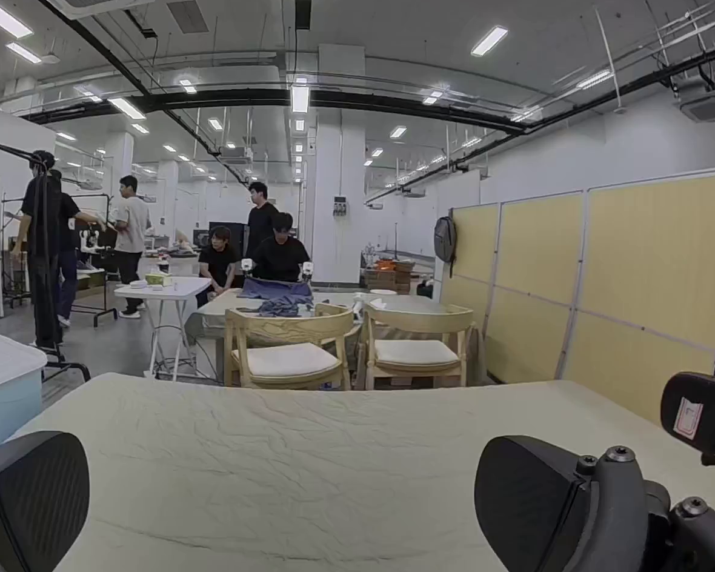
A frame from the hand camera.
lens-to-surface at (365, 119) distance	673 cm
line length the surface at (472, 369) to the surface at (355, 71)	655 cm
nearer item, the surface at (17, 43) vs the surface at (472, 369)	the surface at (472, 369)
